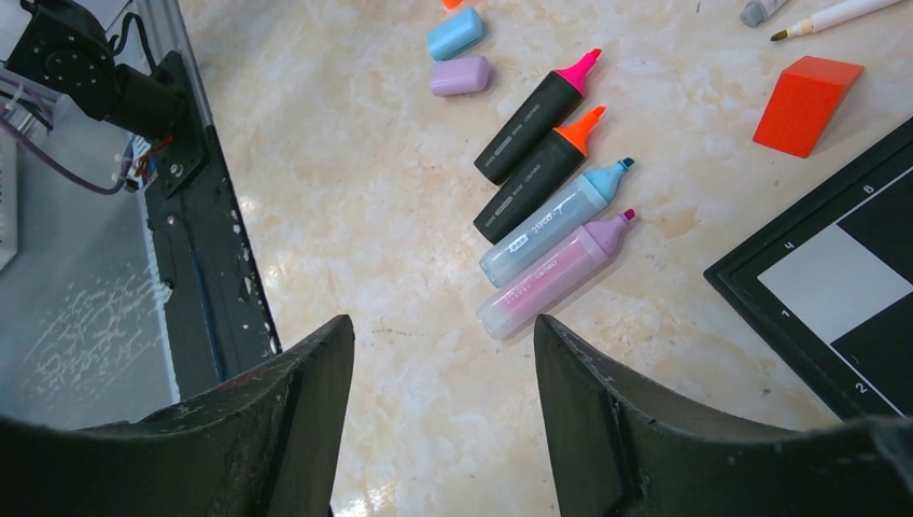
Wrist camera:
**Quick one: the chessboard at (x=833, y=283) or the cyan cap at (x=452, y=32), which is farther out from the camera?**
The cyan cap

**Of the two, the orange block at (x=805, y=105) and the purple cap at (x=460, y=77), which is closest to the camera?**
The orange block

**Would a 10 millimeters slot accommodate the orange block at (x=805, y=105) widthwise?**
Nope

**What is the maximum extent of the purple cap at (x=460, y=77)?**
Roughly 4.1 centimeters

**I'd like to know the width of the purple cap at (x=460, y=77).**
Roughly 2.3 centimeters

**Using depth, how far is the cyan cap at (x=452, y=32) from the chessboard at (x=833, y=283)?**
Roughly 26.7 centimeters

